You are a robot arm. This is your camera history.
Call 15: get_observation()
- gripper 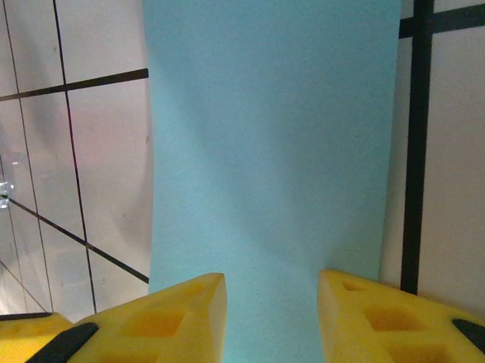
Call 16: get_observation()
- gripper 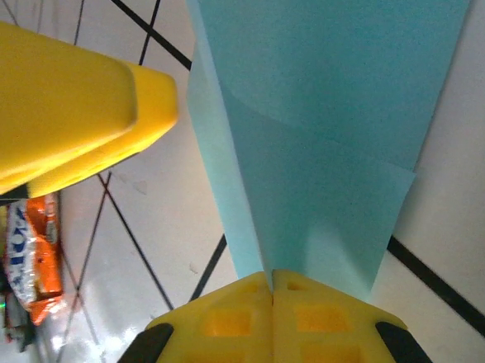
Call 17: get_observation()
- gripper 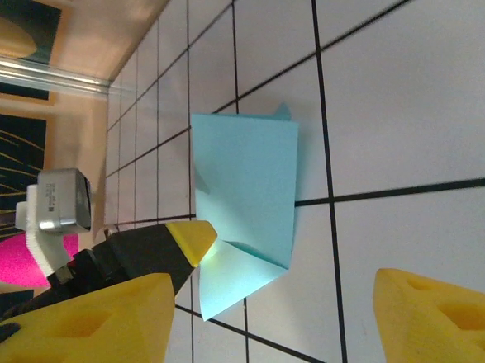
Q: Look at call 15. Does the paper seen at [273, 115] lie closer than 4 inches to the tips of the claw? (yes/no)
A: Yes.
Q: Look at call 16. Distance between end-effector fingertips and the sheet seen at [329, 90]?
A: Straight-line range from the fingertips to the sheet seen at [329, 90]: 2.3 inches.
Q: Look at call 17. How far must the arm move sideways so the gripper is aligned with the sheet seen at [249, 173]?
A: Measured sideways from the fingers, the position of the sheet seen at [249, 173] is 0.5 inches left.
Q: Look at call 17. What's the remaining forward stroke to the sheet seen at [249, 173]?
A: Along where the gripper points, the separation between its tips and the sheet seen at [249, 173] is 5.9 inches.
